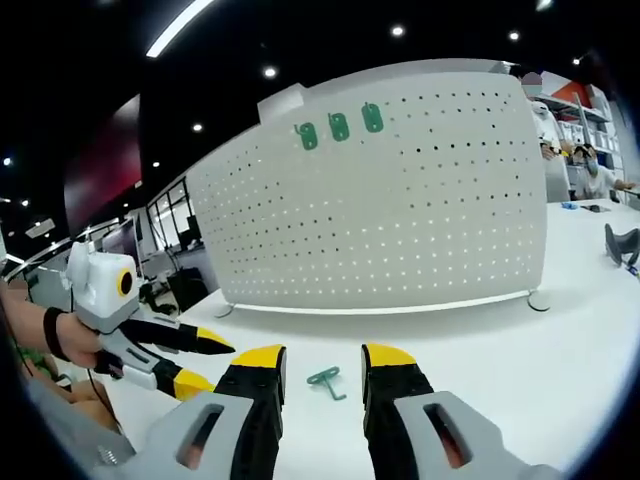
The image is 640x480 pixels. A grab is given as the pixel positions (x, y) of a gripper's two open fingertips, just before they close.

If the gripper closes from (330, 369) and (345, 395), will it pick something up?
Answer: Yes

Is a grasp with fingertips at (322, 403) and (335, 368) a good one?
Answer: No

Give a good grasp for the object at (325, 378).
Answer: [[319, 391], [340, 384]]

